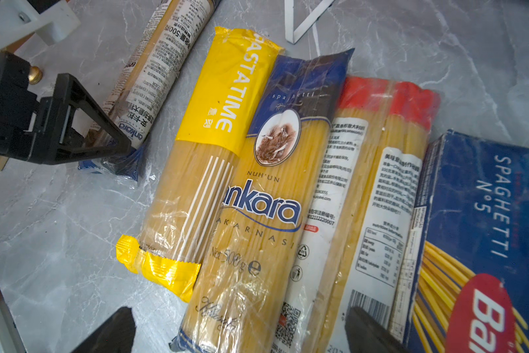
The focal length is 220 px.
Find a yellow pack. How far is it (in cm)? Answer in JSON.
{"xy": [166, 254], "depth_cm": 17.8}
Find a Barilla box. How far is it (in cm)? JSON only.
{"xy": [475, 291], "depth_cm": 12.8}
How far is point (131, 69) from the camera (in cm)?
26.2
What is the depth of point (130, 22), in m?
0.350
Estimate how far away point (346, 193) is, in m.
0.169
